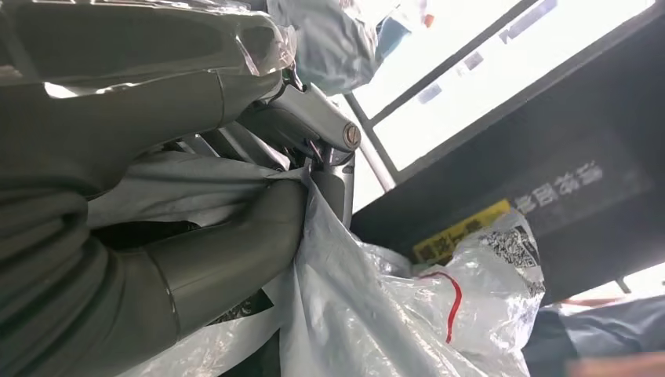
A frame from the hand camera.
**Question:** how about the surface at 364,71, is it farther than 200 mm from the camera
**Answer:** Yes.

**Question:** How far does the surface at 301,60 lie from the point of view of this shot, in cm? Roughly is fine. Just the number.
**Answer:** 29

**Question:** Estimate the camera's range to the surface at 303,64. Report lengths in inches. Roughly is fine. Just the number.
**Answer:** 12

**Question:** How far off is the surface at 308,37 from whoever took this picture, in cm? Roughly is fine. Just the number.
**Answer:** 28

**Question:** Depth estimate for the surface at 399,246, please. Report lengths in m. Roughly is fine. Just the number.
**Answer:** 0.32

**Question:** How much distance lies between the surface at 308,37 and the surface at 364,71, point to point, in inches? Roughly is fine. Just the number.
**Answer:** 2

